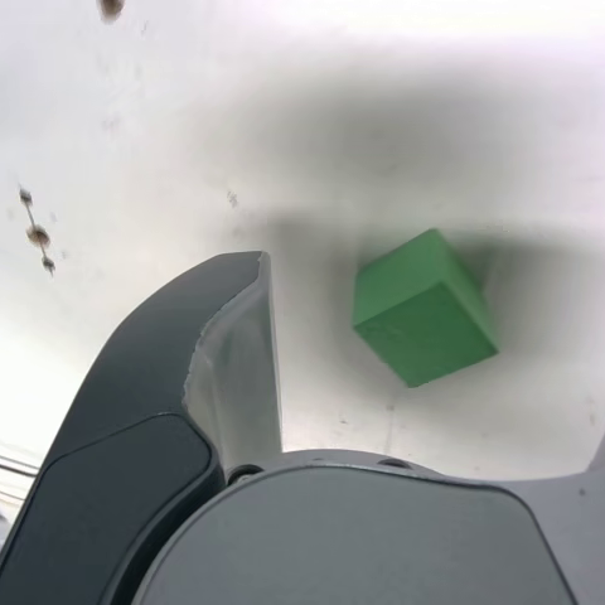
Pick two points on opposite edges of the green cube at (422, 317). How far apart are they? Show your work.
Physical size ≈ 5.4 cm
Opposite edges: (386, 255), (453, 371)
Size in pixels = √((453 - 386)² + (371 - 255)²) = 134 px
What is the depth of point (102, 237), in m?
0.238
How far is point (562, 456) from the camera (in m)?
0.264
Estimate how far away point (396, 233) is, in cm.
20.6
